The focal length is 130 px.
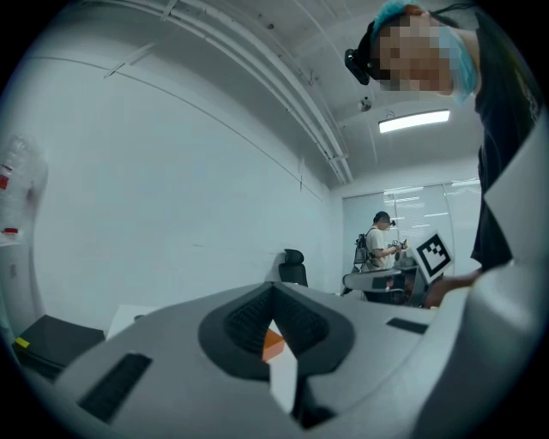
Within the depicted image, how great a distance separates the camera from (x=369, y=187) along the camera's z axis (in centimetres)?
232.8

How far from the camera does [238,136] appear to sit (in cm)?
110.9

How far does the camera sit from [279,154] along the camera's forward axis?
1561 mm

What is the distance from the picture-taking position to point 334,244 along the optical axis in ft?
8.393

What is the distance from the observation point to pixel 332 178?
9.608ft

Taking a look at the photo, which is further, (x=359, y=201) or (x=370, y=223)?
(x=359, y=201)

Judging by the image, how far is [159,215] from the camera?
2.057 feet

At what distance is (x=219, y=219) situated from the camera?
925 mm

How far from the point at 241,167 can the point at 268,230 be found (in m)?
0.653

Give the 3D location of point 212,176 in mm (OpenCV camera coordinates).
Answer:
(-458, -328, 902)

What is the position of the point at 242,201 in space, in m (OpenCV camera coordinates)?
(-0.263, -0.158, 1.093)

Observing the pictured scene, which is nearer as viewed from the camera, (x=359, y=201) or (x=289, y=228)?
(x=289, y=228)

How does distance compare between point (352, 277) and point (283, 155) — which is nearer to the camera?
point (352, 277)

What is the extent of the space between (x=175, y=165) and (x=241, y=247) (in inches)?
31.07

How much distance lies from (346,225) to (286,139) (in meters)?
2.051

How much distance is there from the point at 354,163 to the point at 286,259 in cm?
284.4

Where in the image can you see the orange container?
[271, 343]

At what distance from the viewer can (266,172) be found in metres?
1.346
